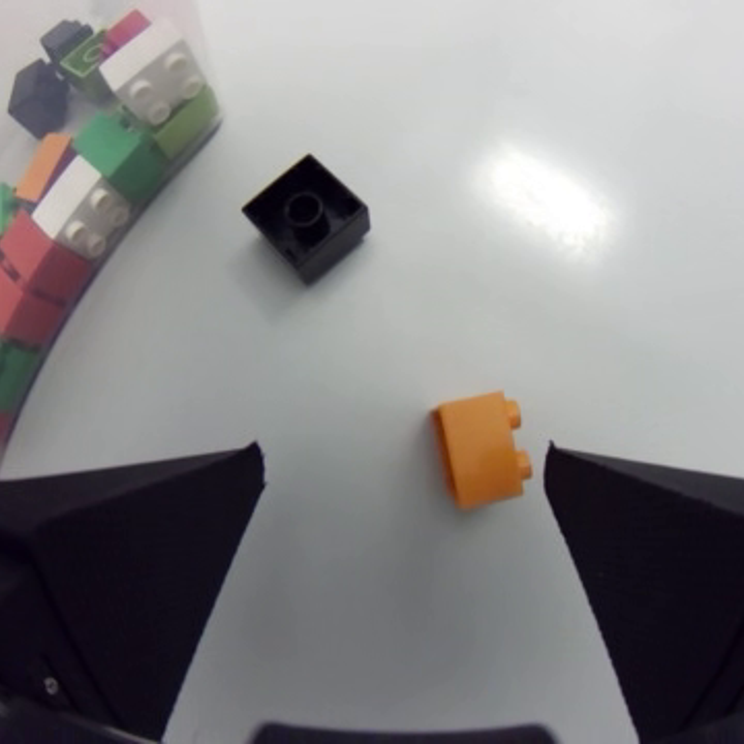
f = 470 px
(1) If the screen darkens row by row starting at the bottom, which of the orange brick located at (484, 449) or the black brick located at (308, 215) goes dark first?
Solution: the orange brick
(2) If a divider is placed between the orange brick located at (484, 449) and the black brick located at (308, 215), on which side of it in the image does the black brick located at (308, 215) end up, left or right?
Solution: left
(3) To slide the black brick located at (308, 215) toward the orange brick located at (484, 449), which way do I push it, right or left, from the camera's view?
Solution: right
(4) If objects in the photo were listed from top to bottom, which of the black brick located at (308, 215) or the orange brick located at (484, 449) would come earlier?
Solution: the black brick
